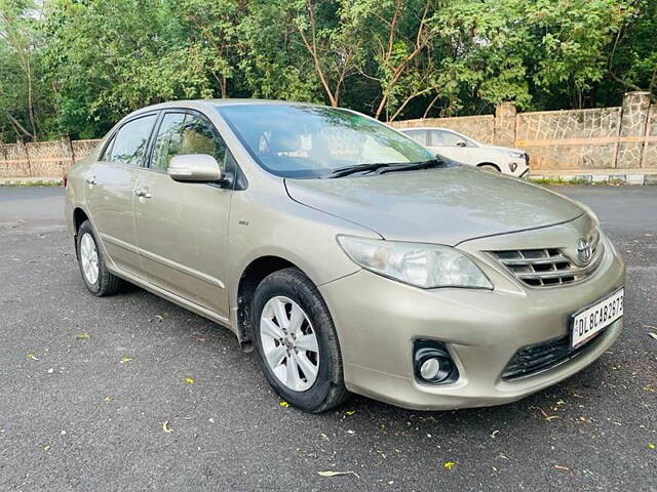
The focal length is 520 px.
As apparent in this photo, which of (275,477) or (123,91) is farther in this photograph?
(123,91)

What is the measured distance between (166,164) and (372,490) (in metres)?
2.46

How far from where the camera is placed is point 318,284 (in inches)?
91.6

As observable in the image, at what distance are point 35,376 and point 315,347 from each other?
1.84 metres

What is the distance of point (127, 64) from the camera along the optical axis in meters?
17.9

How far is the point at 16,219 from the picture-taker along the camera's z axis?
32.8 ft

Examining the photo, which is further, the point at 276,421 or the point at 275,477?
the point at 276,421

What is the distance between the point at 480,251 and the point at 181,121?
2.29 m

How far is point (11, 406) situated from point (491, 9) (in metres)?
13.9

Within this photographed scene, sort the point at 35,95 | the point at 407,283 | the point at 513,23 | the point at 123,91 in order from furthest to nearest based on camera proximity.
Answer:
the point at 35,95 > the point at 123,91 > the point at 513,23 > the point at 407,283

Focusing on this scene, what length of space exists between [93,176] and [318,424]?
2.98 meters

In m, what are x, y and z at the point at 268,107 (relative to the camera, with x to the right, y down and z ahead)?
(-0.40, -0.93, 3.51)

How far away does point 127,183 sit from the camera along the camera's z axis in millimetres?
3789

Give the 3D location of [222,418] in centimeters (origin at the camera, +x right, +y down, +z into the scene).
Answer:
(-53, 85, 259)

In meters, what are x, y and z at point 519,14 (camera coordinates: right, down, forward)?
(4.96, -6.00, 13.56)

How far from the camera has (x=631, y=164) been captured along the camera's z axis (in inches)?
546

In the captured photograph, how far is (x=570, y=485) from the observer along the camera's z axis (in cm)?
202

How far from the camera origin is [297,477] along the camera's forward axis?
7.00ft

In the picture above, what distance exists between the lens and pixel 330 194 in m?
2.56

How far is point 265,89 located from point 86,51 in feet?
22.0

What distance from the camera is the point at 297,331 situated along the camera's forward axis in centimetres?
256

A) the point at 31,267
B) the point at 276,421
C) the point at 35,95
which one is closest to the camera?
the point at 276,421

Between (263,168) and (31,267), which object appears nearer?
(263,168)
